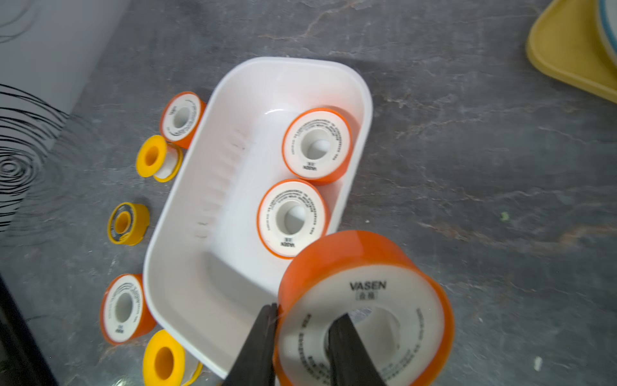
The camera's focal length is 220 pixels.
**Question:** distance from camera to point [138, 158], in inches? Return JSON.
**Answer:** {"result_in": 12}

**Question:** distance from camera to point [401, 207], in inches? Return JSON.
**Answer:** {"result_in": 8}

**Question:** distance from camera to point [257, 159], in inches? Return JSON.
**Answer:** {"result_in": 10}

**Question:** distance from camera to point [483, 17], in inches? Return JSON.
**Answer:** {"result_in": 8}

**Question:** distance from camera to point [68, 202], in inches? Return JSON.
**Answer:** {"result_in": 15}

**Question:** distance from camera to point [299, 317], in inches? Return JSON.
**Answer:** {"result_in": 3}

